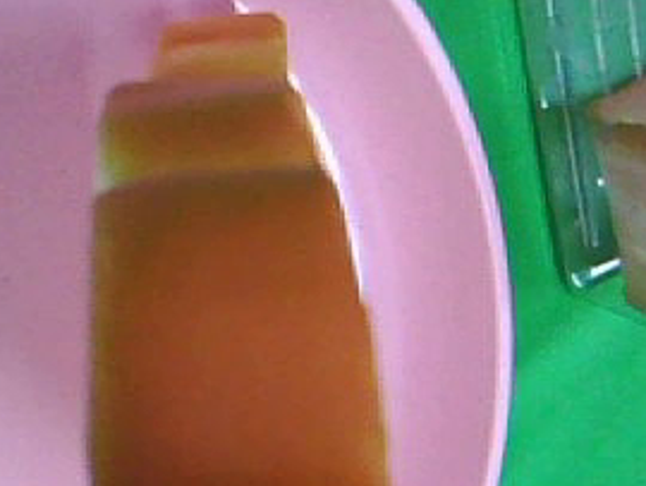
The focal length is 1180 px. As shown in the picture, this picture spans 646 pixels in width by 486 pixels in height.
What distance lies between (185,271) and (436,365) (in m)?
0.157

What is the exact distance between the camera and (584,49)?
25.7 centimetres

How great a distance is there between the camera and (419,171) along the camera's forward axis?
0.212 m

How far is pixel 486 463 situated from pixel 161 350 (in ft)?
0.530

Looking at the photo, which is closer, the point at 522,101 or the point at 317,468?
the point at 317,468

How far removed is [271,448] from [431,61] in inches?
5.38

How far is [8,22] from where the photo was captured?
174mm

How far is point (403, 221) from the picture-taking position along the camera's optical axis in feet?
0.714

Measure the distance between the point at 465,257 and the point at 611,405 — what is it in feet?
0.300

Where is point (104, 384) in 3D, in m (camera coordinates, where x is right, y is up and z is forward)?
(-0.013, -0.009, 0.071)

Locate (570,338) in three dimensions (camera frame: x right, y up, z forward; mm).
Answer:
(56, -22, 276)

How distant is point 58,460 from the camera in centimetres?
19.7

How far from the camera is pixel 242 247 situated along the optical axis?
0.240 ft

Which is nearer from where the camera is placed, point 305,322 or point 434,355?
point 305,322

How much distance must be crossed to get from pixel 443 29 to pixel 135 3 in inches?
3.04

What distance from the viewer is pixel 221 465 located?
0.069 m

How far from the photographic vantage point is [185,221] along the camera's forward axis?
0.074m

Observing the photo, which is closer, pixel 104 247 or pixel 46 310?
pixel 104 247

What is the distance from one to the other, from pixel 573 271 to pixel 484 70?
0.053 m

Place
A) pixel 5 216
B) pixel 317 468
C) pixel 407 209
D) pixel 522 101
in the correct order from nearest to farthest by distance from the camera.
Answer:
pixel 317 468 → pixel 5 216 → pixel 407 209 → pixel 522 101

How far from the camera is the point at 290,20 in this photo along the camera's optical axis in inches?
7.75

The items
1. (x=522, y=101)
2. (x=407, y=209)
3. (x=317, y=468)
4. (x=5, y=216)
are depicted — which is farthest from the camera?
(x=522, y=101)

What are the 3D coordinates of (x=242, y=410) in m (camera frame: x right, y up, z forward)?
(-0.005, -0.010, 0.070)
